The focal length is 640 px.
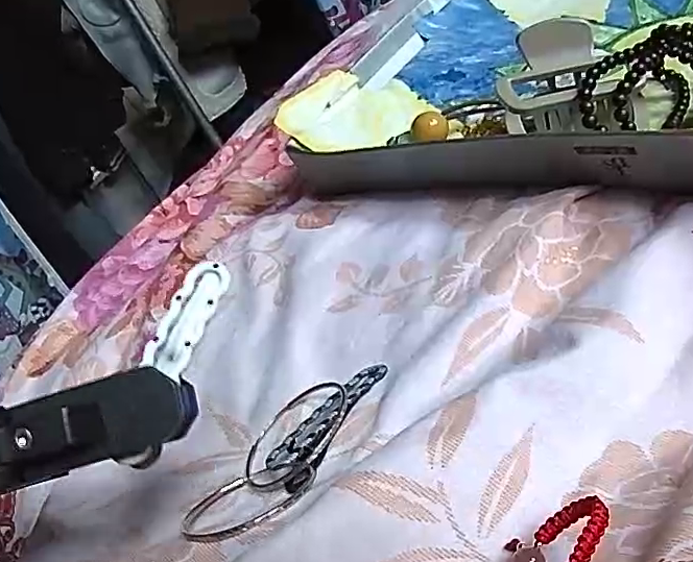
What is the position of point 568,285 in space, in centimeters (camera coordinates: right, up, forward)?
(7.3, 0.0, 20.7)

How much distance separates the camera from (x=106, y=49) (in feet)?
3.685

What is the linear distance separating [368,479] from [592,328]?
3.18 inches

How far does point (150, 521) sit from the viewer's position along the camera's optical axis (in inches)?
8.14

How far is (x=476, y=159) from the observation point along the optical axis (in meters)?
0.259

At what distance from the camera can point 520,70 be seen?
0.342m

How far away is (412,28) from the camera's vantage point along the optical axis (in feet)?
1.344

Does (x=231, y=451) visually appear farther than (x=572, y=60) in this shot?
No

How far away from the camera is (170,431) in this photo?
14.5 centimetres

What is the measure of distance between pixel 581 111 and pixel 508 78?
43 mm

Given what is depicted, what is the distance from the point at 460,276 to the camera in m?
0.231

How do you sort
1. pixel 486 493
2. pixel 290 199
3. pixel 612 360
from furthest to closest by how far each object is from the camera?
pixel 290 199, pixel 612 360, pixel 486 493

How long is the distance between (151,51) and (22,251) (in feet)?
1.449

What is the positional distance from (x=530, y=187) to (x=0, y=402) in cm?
33.1

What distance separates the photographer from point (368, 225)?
29.7 centimetres

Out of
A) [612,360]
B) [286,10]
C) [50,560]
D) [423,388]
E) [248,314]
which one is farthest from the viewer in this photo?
[286,10]

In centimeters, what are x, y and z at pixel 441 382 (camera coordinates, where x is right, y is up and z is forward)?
(3.0, -3.2, 19.9)

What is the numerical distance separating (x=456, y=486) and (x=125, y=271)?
1.115 feet

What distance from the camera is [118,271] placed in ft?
1.423

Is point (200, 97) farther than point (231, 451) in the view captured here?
Yes

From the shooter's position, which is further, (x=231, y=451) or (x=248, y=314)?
(x=248, y=314)

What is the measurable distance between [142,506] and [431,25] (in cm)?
34.3

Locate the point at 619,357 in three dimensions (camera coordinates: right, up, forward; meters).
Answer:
(0.078, -0.020, 0.171)
